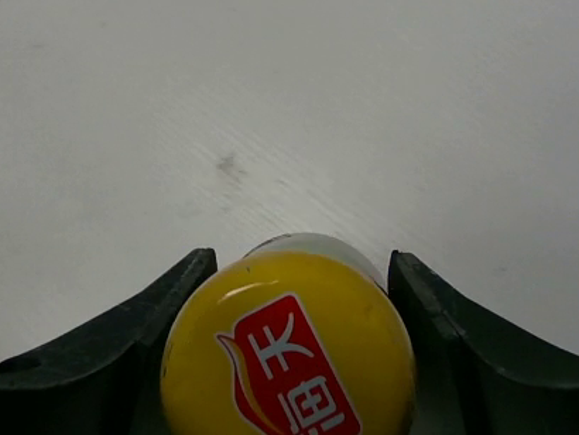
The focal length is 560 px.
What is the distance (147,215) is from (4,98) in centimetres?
10.6

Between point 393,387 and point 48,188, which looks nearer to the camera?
point 393,387

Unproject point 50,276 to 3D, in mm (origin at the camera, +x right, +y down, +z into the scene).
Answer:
(-121, 29, 284)

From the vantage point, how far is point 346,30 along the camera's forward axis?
28.5cm

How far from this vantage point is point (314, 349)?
0.241ft

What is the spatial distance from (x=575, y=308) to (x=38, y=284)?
260 millimetres

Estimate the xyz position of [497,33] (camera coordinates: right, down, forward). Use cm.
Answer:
(10.7, -9.4, 27.6)

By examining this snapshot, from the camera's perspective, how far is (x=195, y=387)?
0.076 meters

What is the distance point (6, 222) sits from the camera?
290 millimetres

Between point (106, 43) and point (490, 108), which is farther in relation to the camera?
point (106, 43)

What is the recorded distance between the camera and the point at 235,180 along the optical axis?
28.0 cm

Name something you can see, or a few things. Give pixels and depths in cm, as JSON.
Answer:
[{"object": "yellow cap", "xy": [290, 396], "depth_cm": 7.3}]

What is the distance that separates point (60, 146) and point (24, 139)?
2.1 cm

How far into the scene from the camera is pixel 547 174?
264mm

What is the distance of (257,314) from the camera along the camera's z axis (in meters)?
0.075

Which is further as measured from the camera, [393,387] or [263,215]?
[263,215]

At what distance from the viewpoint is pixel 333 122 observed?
0.915 ft
